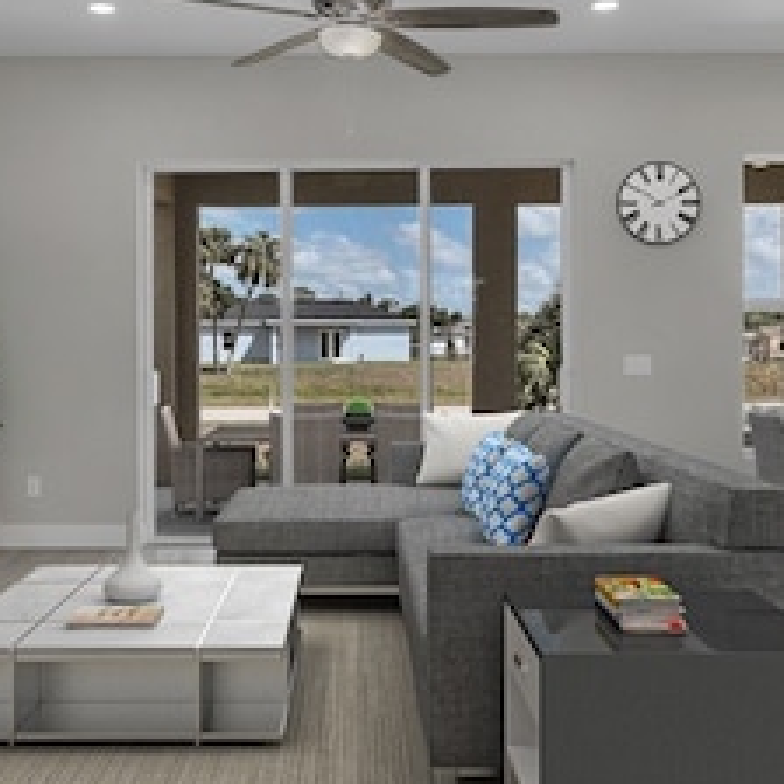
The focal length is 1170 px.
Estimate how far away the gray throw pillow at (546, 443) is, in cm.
478.5
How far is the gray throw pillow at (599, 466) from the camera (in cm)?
374.5
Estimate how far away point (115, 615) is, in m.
3.526
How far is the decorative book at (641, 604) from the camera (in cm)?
240.2
